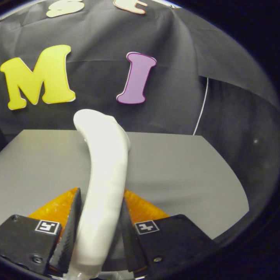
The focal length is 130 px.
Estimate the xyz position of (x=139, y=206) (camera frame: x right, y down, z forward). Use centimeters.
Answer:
(0.4, 7.2, 10.5)

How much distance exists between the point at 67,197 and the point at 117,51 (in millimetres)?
606

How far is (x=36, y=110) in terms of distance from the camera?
43.0 cm

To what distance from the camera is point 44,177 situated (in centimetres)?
13.6

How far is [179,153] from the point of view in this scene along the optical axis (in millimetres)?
257

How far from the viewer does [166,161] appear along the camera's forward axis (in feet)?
0.741

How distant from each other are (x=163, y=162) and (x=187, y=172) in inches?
1.92

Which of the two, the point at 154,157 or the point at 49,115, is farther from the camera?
the point at 49,115

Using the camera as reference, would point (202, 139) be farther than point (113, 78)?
No

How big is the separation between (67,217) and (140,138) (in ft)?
0.772

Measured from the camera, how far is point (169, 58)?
0.493 m

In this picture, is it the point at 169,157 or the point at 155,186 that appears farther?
the point at 169,157

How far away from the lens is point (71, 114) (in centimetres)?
51.9

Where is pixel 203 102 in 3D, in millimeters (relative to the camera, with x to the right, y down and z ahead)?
(390, -243, 635)

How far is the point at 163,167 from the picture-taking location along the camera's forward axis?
0.210m

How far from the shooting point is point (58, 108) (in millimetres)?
476

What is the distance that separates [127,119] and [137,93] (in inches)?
6.48
